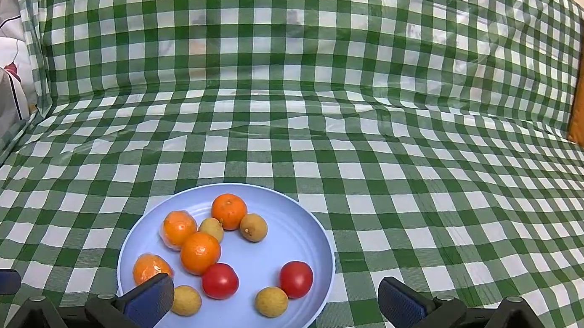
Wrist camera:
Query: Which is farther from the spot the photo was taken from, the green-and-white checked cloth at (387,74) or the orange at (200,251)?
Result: green-and-white checked cloth
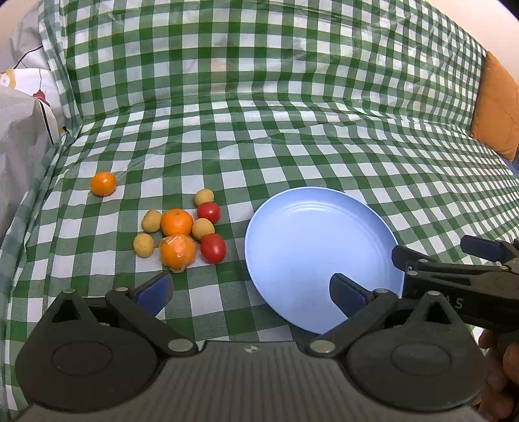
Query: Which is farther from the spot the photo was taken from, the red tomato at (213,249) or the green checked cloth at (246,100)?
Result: green checked cloth
